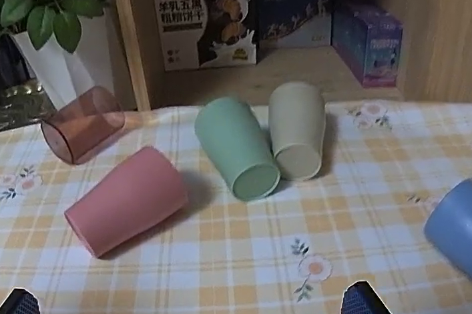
If a robot used the blue cup near 466,227's position as its estimate of where the pink cup near 143,191 is, which way would that estimate be off in the image, left or right?
a. left b. right
b
Which direction, right or left from the camera's perspective, does the pink cup near 143,191 travel if someone pushes it directly toward the blue cup near 466,227?
a. right b. left
a
